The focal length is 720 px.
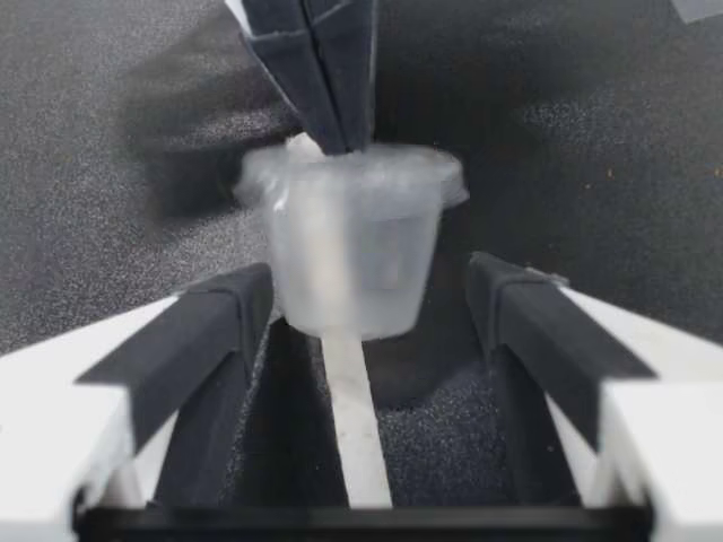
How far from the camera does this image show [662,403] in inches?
2.53

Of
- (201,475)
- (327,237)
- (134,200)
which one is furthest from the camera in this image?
(134,200)

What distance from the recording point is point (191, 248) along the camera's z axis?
0.568 ft

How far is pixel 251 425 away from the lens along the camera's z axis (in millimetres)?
154

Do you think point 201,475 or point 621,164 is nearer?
point 201,475

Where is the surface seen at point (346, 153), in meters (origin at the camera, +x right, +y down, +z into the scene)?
(-0.002, -0.026, 0.146)

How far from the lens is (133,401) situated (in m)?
0.068

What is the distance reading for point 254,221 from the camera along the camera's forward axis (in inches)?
6.80

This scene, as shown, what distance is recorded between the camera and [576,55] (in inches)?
6.89

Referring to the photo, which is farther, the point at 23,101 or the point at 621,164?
the point at 23,101

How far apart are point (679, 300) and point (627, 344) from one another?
80 mm

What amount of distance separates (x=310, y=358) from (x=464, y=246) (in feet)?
0.140

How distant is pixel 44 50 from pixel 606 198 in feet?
0.523

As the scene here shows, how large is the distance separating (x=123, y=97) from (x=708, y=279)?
0.498ft

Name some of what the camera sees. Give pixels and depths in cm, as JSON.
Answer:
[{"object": "cup", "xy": [350, 248], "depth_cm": 14.4}]

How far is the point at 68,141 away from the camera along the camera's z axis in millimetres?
192

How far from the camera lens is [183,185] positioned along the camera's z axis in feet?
0.592

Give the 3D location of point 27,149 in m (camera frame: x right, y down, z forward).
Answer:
(-0.089, -0.036, 0.193)
